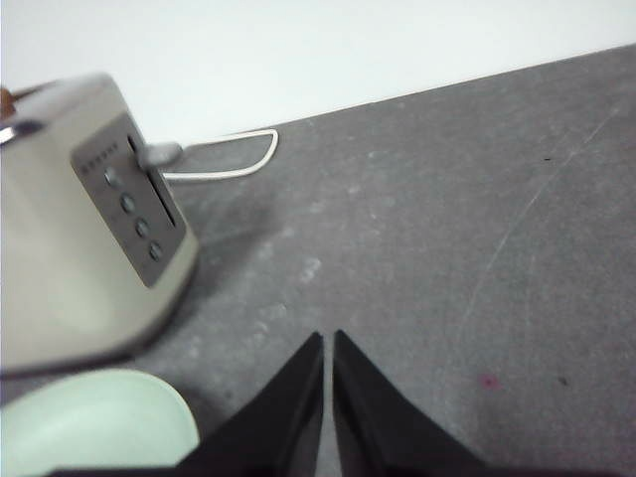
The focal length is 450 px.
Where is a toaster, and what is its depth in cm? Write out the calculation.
Location: (100, 247)
Endpoints: (98, 75), (98, 360)
Size in the image = 360 - 75 = 285 px
True size ~ 20.7 cm
Distance = focal length * true size / size in the image = 450 * 20.7 / 285 = 32.7 cm
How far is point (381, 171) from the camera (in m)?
0.498
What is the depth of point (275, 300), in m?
0.357
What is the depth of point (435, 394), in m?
0.250
